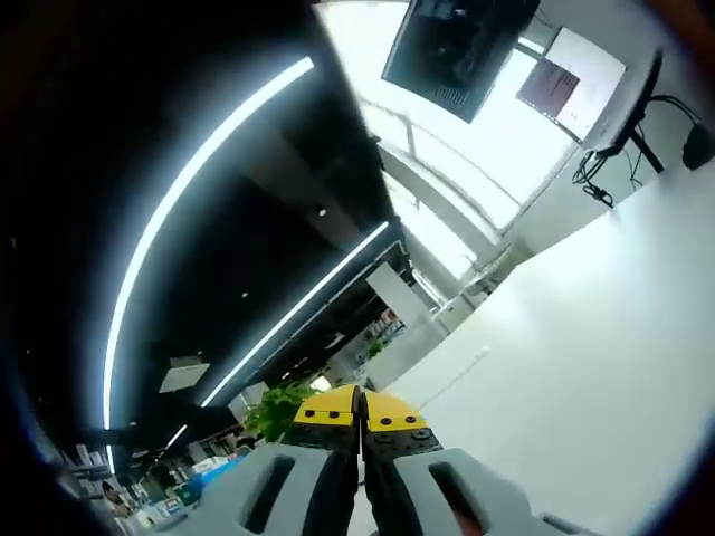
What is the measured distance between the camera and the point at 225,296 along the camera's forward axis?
2799mm

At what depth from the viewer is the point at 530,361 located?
0.902 feet

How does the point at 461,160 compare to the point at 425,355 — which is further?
the point at 461,160

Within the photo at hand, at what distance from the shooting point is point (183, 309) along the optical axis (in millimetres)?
2351

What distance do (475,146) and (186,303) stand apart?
3472mm

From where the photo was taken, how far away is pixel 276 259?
3060 millimetres

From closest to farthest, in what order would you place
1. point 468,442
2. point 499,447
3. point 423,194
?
1. point 499,447
2. point 468,442
3. point 423,194

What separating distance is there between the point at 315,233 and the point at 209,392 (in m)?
4.255

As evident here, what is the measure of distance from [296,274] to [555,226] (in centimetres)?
341.1

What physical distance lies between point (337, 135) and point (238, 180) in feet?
3.784

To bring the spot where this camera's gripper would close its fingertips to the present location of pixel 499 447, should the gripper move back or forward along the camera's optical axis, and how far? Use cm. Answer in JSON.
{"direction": "forward", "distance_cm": 4.1}

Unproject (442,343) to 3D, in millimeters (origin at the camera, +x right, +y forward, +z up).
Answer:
(315, 986, -297)

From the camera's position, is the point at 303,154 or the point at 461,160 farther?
the point at 303,154

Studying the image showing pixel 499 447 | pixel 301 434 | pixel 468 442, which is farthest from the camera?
pixel 468 442

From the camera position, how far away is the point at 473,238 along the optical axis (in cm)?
226.5

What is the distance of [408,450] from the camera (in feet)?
0.198

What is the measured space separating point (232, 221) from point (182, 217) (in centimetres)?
59.1

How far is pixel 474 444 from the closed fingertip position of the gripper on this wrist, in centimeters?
19.7

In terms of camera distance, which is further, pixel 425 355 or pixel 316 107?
pixel 316 107

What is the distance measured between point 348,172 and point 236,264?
1804 millimetres

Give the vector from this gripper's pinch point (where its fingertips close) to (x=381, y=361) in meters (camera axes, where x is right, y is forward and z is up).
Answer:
(0.040, 1.058, -0.390)

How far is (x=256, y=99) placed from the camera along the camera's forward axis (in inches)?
42.68

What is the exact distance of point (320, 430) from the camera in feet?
0.227

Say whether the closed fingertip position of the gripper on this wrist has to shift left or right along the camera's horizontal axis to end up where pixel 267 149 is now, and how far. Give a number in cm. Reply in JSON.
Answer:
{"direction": "left", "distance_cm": 98.4}

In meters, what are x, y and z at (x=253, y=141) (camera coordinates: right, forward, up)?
(-1.055, 1.667, 1.202)

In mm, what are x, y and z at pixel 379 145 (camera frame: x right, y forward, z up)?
(89, 2469, 1522)

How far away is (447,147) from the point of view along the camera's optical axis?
1.636 meters
